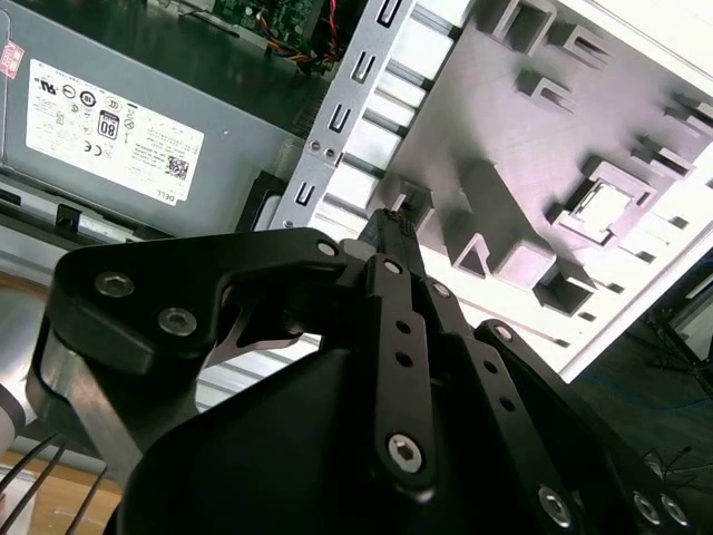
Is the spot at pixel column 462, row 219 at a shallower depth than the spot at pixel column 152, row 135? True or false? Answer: False
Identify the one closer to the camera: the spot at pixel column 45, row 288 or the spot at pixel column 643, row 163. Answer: spot at pixel column 643, row 163
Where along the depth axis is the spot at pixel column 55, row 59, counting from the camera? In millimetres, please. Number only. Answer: 188
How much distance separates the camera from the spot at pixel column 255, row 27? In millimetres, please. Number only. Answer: 304
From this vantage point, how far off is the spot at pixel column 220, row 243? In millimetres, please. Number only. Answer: 99
